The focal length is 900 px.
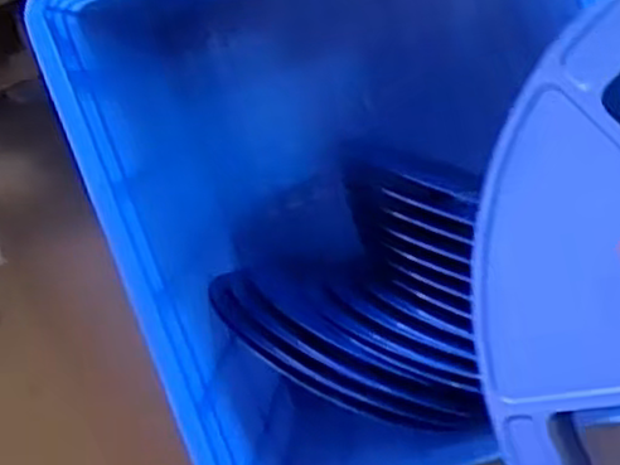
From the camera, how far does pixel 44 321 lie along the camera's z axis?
53.28 inches

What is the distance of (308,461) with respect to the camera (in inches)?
39.55

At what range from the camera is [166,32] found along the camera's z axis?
1079 mm

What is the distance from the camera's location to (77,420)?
138.7 cm

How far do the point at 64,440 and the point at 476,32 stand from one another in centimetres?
84.1

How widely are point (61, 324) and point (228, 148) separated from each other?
426 millimetres

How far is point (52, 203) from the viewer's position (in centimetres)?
132.9

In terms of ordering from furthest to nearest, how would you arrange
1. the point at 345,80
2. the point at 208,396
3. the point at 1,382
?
the point at 1,382
the point at 345,80
the point at 208,396

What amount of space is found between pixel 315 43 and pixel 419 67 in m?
0.136

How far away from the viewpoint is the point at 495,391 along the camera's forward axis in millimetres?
418

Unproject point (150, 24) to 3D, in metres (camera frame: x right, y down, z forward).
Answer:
(-0.190, -0.249, 1.066)

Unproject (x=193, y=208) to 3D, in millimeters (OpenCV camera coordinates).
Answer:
(-135, -29, 1057)

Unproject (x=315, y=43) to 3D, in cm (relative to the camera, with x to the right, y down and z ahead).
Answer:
(0.7, -23.7, 110.9)

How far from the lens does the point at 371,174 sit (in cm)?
89.6

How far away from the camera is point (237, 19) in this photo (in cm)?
109.2

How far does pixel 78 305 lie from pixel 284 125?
0.455m

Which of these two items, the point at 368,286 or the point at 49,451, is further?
the point at 49,451

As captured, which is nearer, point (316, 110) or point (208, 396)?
point (208, 396)

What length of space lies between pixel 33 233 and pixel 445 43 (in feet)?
2.139

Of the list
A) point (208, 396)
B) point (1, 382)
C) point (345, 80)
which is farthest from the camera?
point (1, 382)

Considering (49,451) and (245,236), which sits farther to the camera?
(49,451)

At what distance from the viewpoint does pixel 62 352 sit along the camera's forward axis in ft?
4.507

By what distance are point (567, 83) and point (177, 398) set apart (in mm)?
540
